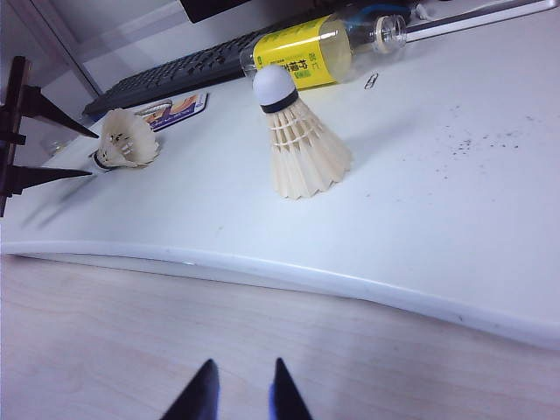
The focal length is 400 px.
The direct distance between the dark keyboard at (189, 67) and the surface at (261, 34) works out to 125 millimetres.
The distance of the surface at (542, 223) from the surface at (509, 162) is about 51 millimetres.
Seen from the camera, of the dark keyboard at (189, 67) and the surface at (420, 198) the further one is the dark keyboard at (189, 67).
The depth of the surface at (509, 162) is 225 millimetres.
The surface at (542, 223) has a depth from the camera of 186 millimetres.
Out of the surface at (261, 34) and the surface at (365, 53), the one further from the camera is the surface at (261, 34).
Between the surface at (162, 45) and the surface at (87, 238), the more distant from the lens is the surface at (162, 45).
